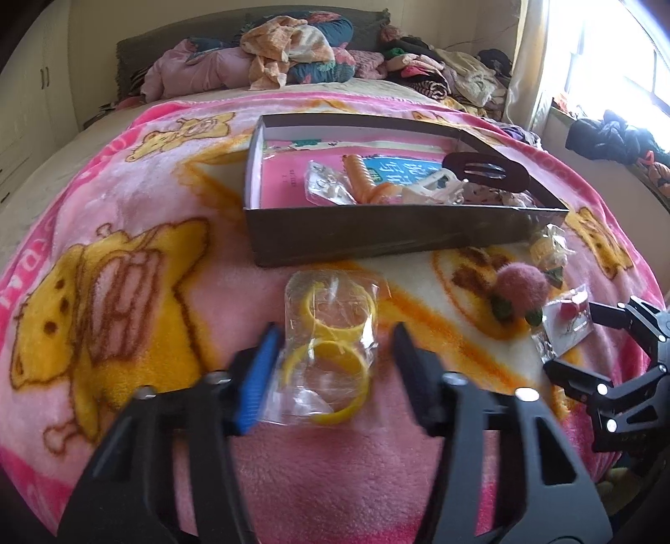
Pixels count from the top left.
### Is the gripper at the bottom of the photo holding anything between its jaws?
No, its jaws are open and not gripping anything, though a clear packet lies on the blanket between them.

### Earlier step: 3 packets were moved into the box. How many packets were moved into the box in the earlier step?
3 packets

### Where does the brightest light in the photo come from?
The brightest light comes from the window at the upper right, which looks washed out.

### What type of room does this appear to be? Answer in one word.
Bedroom

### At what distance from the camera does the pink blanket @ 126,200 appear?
Maybe 20.1 cm.

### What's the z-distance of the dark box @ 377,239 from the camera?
15.1 cm, roughly.

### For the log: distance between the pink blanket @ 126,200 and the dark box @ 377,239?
25.7 cm or so.

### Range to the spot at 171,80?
85.5 cm or so.

